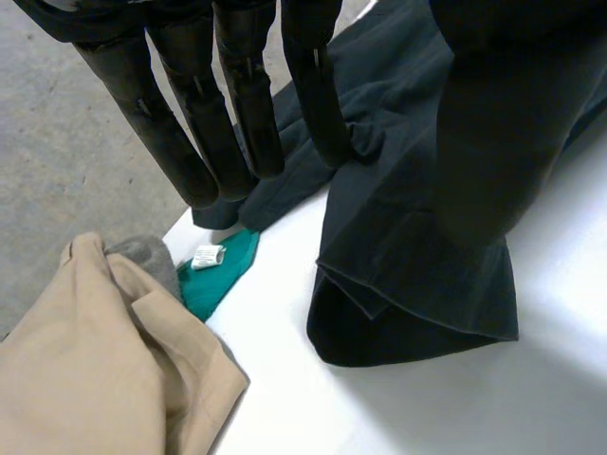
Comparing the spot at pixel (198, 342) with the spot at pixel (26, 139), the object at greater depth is the spot at pixel (26, 139).
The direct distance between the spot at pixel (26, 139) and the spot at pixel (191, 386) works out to 18.7 inches.
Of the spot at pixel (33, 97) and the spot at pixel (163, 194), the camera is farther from the spot at pixel (163, 194).
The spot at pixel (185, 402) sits 10.6 inches from the camera.
